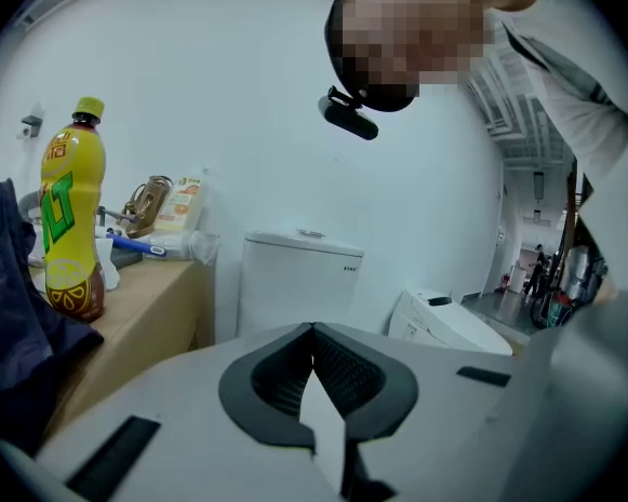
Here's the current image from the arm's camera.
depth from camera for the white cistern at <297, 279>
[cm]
about 43 centimetres
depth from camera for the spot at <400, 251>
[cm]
about 81 centimetres
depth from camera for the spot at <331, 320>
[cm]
about 51 centimetres
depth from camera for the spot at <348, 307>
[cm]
about 53 centimetres
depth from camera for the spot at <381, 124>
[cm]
about 64 centimetres
